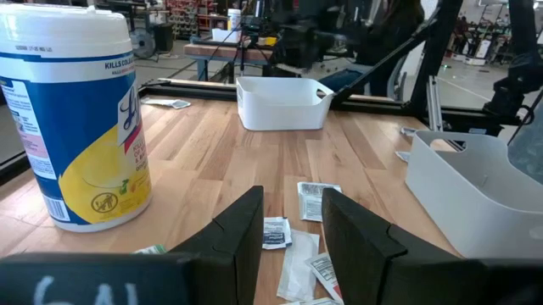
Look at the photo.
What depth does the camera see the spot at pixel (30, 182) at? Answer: Roughly 365 mm.
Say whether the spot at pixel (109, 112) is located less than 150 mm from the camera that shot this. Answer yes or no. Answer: No.
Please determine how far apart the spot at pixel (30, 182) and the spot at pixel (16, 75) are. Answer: Roughly 222 mm.
